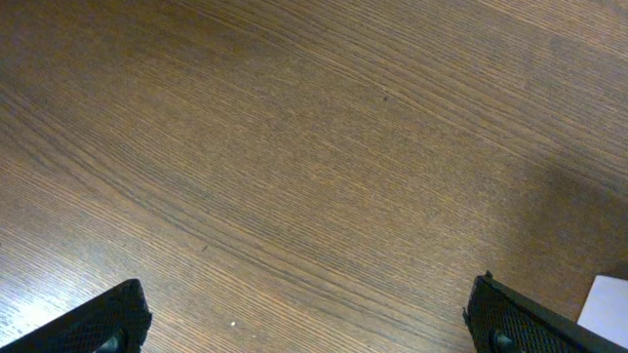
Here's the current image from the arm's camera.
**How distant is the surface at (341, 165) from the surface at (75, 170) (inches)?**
8.3 inches

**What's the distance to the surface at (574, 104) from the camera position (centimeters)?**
25.9 centimeters

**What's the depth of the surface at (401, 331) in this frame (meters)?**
0.240 meters

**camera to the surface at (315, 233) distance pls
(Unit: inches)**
9.9 inches

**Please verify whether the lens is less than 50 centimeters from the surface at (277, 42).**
Yes

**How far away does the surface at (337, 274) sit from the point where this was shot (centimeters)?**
24.7 centimeters

